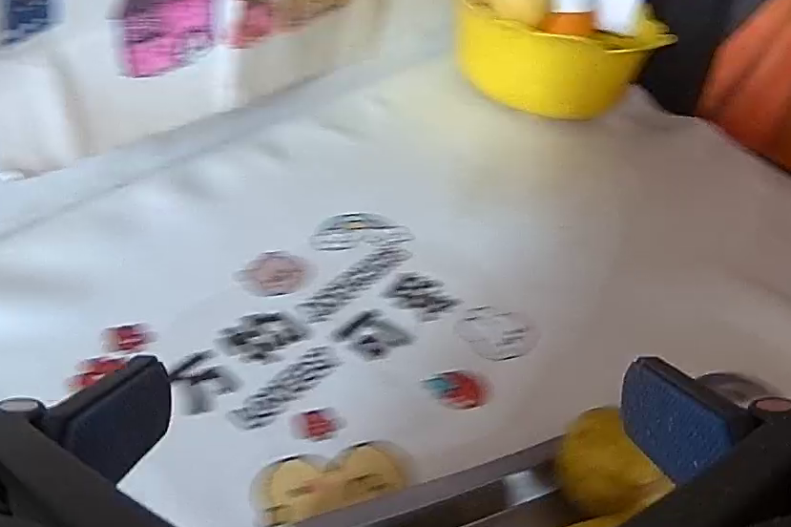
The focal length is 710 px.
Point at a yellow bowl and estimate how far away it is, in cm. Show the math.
Pixel: (530, 70)
Edges: (456, 40), (640, 73)
Size in the image = √((640 − 456)² + (73 − 40)²) = 187 px
Real size ≈ 16.9 cm
Depth = focal length × real size ÷ size in the image = 710 × 16.9 ÷ 187 = 64.2 cm
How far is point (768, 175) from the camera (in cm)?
63.0
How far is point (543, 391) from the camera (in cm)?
36.3
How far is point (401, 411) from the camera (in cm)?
33.7
